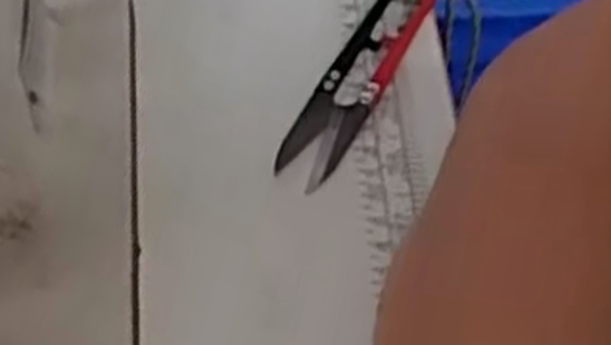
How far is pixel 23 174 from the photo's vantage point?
1.239 feet

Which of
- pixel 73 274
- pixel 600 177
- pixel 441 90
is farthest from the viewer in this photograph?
pixel 441 90

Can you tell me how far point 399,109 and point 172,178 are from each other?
0.271 ft

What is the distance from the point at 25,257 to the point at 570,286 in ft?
0.58

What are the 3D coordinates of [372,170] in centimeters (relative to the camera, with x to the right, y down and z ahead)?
(2.2, 0.0, 41.2)

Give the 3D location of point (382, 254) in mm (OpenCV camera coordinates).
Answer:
(25, 26, 392)

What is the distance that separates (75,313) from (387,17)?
161mm

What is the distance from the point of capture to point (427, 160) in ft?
1.36

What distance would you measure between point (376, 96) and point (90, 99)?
9.9cm

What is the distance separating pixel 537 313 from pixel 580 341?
0.01 metres

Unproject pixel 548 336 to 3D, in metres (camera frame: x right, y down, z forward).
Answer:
(0.061, 0.041, 0.305)

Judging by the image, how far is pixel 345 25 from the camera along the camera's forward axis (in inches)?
18.05

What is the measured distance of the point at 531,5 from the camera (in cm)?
55.9

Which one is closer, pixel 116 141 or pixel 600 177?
pixel 600 177

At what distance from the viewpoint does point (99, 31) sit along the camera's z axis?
0.44m

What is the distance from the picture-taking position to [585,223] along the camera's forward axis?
1.028ft

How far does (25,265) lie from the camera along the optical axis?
0.39m

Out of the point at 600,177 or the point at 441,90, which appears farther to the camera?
the point at 441,90

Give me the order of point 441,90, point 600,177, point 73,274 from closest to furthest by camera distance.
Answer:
point 600,177, point 73,274, point 441,90

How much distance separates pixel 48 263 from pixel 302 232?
82 mm

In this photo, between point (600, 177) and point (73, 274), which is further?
point (73, 274)

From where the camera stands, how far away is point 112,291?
0.38m

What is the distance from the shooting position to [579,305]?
1.005 ft
